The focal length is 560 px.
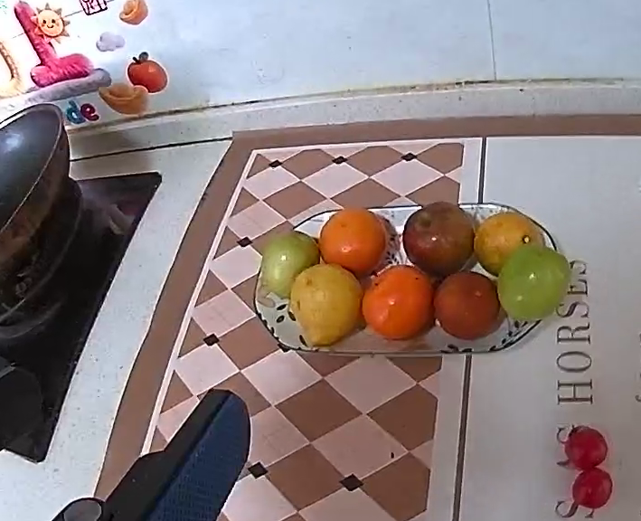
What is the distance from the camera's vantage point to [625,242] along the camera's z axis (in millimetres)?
464

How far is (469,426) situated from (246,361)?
215 millimetres

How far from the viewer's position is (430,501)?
0.389m

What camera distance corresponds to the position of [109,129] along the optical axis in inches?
31.15

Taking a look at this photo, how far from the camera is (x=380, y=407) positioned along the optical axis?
0.450m

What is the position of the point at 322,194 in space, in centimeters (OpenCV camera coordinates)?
(0.1, -7.3, 62.2)

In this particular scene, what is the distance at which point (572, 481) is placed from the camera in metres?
0.361

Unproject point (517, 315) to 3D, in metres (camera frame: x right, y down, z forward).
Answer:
(0.149, 0.043, 0.407)

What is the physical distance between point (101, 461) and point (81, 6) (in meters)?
0.532

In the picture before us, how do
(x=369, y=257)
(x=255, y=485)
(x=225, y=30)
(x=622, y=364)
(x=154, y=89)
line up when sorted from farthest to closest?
(x=154, y=89) → (x=225, y=30) → (x=369, y=257) → (x=255, y=485) → (x=622, y=364)

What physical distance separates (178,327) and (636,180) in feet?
1.634

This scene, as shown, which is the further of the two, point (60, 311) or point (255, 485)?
point (60, 311)

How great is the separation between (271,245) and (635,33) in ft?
1.417

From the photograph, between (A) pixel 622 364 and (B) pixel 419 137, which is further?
(B) pixel 419 137

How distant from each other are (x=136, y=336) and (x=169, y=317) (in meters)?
0.044

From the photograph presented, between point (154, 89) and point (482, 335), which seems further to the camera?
point (154, 89)

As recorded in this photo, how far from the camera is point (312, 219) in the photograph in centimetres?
56.3

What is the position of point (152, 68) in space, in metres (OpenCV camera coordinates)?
(-0.233, -0.246, 0.691)

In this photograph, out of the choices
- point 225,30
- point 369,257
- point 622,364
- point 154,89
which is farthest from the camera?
point 154,89

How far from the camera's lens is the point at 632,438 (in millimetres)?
362

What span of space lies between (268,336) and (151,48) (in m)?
0.402

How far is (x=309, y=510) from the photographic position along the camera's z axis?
41.5 centimetres

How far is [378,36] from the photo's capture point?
581 mm
